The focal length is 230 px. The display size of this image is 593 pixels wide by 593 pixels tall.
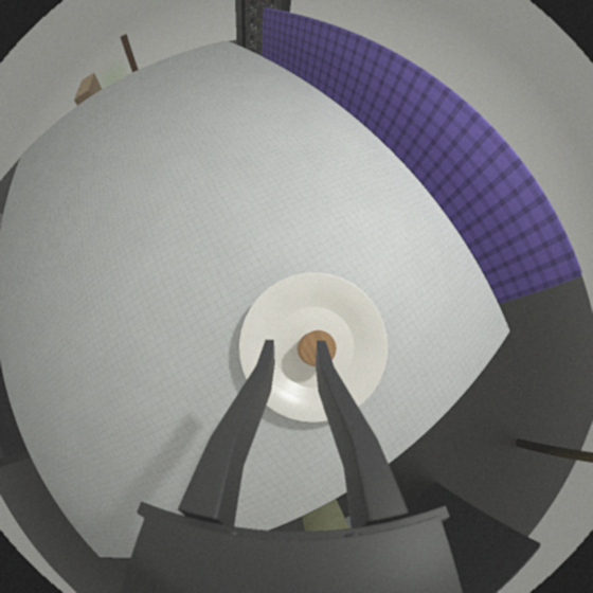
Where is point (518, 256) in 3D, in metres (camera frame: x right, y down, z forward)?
(0.515, -0.092, 0.365)

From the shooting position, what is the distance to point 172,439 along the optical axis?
0.769 ft

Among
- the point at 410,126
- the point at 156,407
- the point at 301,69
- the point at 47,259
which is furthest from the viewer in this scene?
the point at 301,69

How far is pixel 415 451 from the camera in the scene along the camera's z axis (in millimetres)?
1050

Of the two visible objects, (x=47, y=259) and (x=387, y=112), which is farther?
(x=387, y=112)

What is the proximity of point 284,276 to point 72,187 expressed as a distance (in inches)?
20.38

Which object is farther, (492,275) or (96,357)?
(492,275)

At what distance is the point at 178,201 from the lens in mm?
311

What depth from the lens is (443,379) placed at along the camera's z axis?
28.5cm

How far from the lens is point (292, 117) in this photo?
379mm

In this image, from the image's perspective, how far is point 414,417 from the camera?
0.884 ft

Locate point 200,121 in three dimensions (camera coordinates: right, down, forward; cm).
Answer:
(-19.7, -36.1, 36.0)

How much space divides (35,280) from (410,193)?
0.741 metres

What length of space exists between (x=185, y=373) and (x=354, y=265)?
0.262 meters

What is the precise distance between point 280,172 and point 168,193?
184mm

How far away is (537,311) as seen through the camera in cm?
138.3

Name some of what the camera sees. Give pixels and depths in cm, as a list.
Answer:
- cylinder [310,345]: 24.6 cm
- plate [306,313]: 28.6 cm

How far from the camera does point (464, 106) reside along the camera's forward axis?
0.933ft
